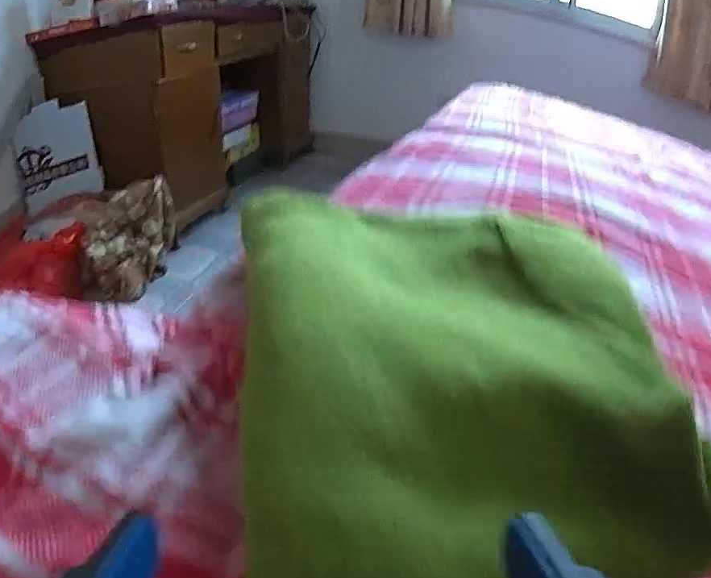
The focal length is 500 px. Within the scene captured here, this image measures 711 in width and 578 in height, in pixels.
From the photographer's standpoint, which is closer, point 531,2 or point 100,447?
point 100,447

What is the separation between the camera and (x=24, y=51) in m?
1.224

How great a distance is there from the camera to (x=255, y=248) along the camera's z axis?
261mm

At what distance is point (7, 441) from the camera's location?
172 millimetres

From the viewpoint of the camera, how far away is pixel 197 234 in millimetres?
1586

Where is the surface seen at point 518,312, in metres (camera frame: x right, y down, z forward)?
(0.078, 0.009, 0.228)

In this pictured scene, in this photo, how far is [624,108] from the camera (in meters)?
1.792

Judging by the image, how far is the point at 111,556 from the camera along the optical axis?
8.0cm

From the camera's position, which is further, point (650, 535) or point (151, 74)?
point (151, 74)

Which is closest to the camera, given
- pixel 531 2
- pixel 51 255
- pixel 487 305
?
pixel 487 305

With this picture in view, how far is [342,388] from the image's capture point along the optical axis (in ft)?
0.560

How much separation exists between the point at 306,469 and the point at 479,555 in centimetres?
6.3

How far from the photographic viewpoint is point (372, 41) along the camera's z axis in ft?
6.616

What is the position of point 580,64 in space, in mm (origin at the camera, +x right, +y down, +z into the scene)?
(939, -988, 1789)

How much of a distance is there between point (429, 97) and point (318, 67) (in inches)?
20.55

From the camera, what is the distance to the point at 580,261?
25.8 cm

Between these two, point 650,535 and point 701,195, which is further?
point 701,195

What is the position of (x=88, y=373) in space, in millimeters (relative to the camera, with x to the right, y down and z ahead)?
(-129, 36, 211)

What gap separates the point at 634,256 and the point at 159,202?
1276mm

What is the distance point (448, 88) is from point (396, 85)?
0.758 feet

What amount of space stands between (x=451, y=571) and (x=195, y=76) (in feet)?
5.162

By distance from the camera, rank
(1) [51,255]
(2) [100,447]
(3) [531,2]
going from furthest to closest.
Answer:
(3) [531,2] → (1) [51,255] → (2) [100,447]

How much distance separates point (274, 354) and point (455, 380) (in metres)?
0.069
